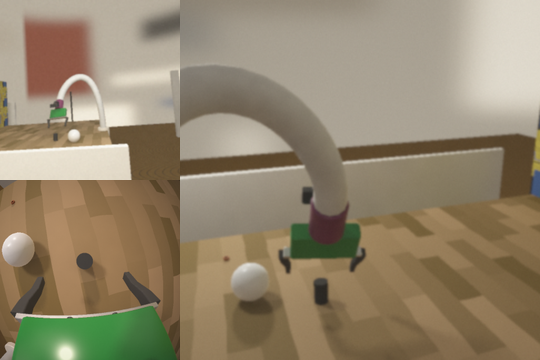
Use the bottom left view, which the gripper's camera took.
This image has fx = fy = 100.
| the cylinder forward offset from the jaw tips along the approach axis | 4.5 cm |
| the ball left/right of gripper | Left |
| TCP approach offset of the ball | 4.9 cm |
